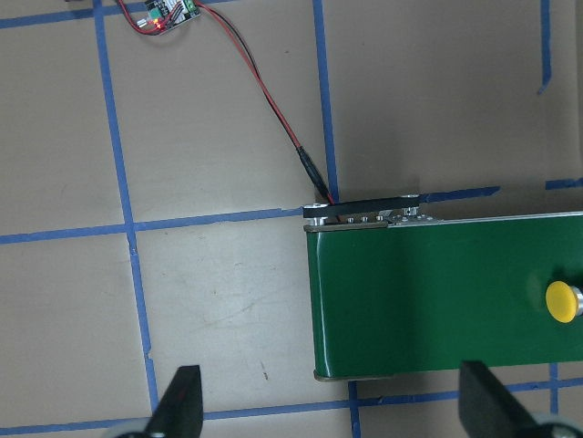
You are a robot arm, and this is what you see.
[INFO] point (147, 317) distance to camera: 509 millimeters
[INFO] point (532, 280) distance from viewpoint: 422 millimeters
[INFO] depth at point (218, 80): 475 millimeters
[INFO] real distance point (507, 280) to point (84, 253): 471 millimeters
